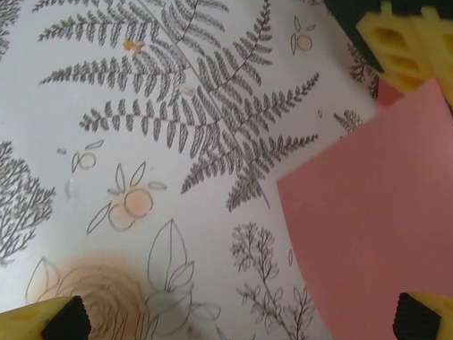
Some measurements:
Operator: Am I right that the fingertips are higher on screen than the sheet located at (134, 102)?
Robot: No.
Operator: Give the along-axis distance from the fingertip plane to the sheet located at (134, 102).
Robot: 7 centimetres.
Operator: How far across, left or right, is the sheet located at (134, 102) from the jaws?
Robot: 4 centimetres to the left.
